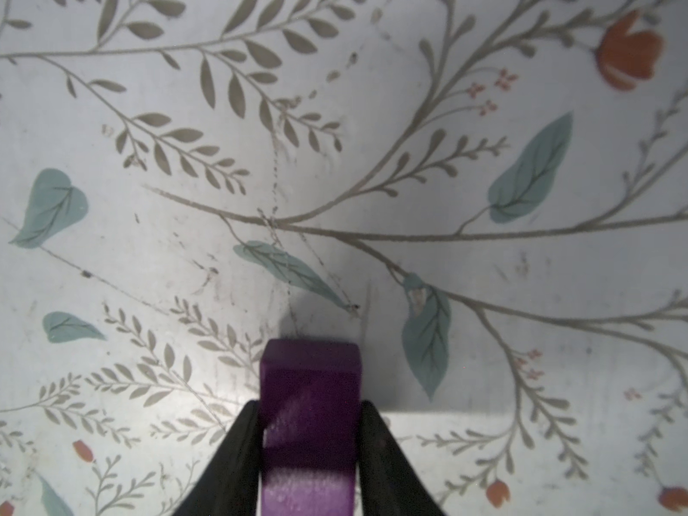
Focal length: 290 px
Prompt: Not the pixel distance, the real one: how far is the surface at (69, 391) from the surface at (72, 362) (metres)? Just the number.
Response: 0.012

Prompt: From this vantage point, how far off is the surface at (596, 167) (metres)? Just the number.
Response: 0.088

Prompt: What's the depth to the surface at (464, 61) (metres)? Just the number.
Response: 0.081

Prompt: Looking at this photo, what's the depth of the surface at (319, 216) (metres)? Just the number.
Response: 0.088

